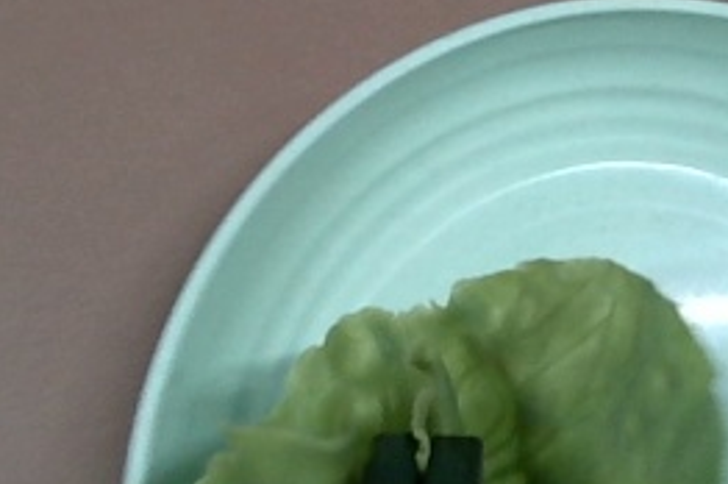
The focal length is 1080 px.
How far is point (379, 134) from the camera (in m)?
0.21
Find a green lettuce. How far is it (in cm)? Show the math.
Location: (559, 363)
Opposite edges: (293, 367), (719, 459)
Apparent size = √((719 - 293)² + (459 - 367)²) = 436 px
Real size ≈ 7.3 cm
Depth = focal length × real size / apparent size = 1080 × 7.3 / 436 = 18.1 cm
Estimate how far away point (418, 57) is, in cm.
20.9
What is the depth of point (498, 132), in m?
0.22
